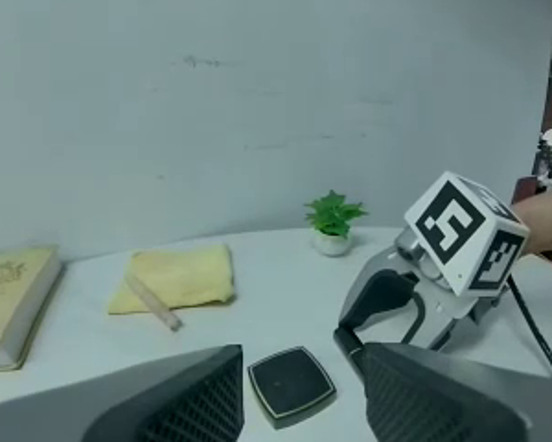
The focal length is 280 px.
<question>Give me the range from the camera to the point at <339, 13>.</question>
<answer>about 49.0 centimeters</answer>
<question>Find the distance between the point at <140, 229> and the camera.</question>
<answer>about 48.4 centimeters</answer>
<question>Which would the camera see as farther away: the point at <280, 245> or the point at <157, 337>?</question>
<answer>the point at <280, 245></answer>
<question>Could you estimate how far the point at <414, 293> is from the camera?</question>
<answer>about 23.8 centimeters</answer>
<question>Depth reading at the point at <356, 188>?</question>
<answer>about 68.0 centimeters</answer>
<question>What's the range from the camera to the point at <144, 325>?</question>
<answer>about 32.6 centimeters</answer>
